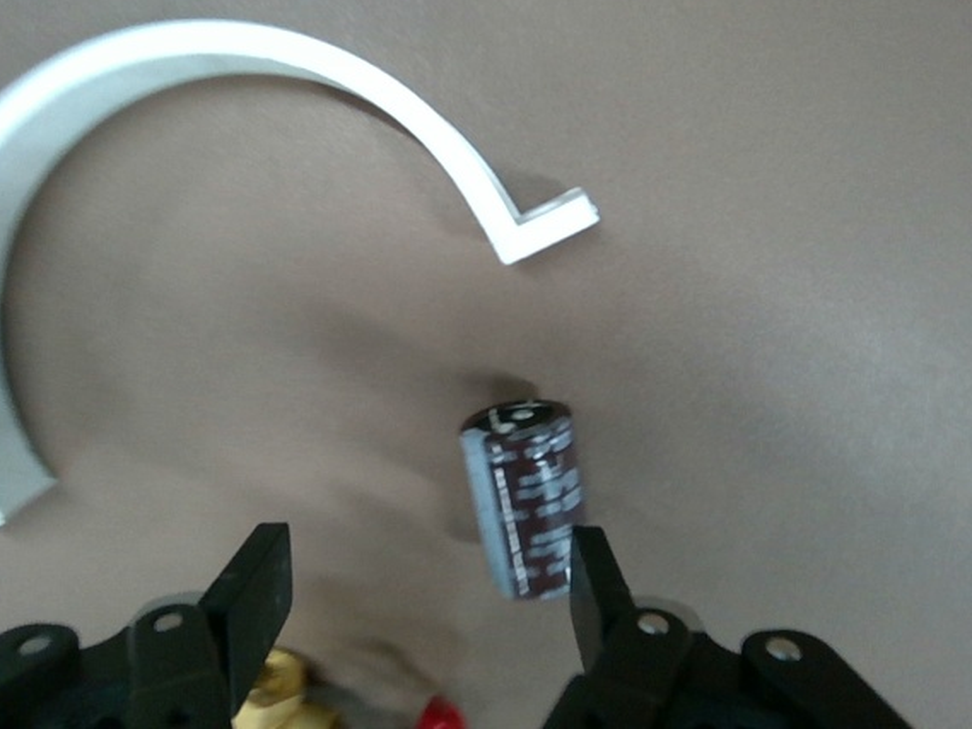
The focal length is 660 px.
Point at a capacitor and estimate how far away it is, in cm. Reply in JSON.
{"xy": [516, 443], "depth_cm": 17.2}
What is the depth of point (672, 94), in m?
0.179
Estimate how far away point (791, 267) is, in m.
0.187
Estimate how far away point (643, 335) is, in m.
0.191
